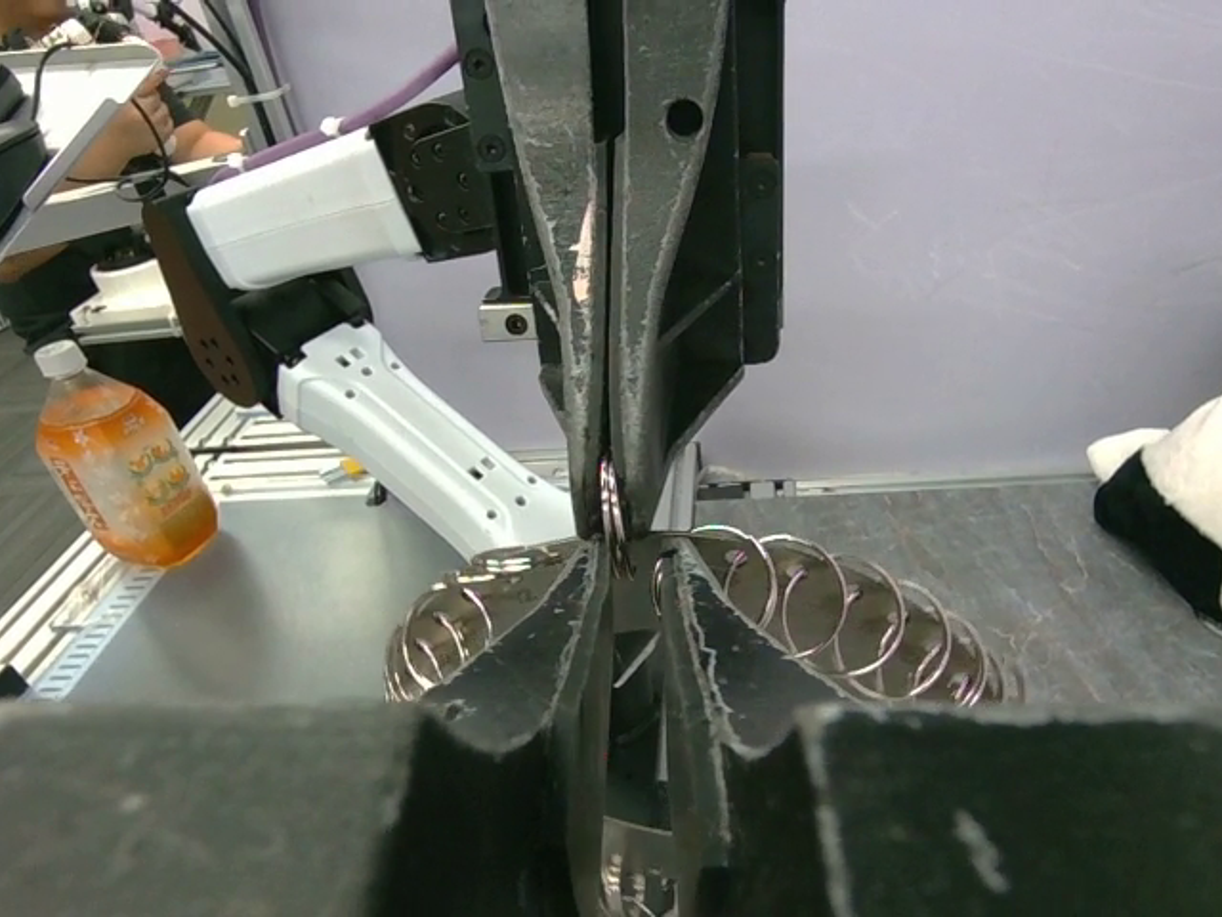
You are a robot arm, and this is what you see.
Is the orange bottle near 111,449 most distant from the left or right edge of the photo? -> right
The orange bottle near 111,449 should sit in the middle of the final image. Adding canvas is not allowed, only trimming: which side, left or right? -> right
